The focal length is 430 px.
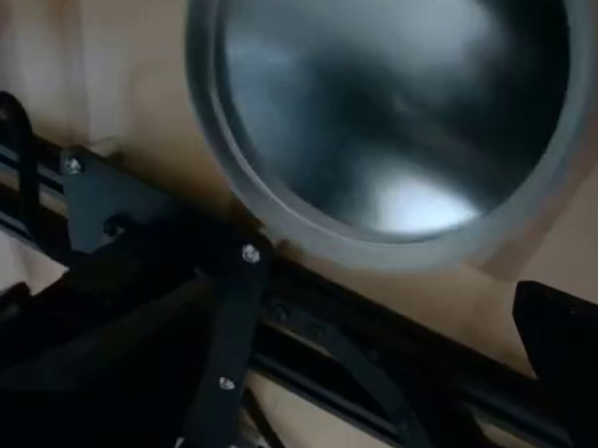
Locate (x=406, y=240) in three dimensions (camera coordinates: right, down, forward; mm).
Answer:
(23, 3, 92)

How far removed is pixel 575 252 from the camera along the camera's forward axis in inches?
6.70

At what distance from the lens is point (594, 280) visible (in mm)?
172

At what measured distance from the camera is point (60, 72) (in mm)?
242

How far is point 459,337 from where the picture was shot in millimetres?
214

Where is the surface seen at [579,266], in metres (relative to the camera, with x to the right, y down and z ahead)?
(0.119, 0.018, 0.172)

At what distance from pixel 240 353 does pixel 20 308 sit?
0.123 m

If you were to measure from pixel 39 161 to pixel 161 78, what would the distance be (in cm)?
10.1

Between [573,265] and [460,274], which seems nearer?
[573,265]

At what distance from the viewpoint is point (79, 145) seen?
24.0 centimetres

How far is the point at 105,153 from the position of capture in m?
0.257

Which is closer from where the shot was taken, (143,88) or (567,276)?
(567,276)

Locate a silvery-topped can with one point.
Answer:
(392, 110)

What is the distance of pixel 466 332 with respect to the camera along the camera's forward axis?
212 millimetres

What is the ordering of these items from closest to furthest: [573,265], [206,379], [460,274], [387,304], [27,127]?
[573,265]
[460,274]
[387,304]
[27,127]
[206,379]

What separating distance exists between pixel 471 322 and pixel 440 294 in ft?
0.070

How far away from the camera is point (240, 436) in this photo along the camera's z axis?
33.5cm

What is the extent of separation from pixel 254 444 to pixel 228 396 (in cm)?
7.0
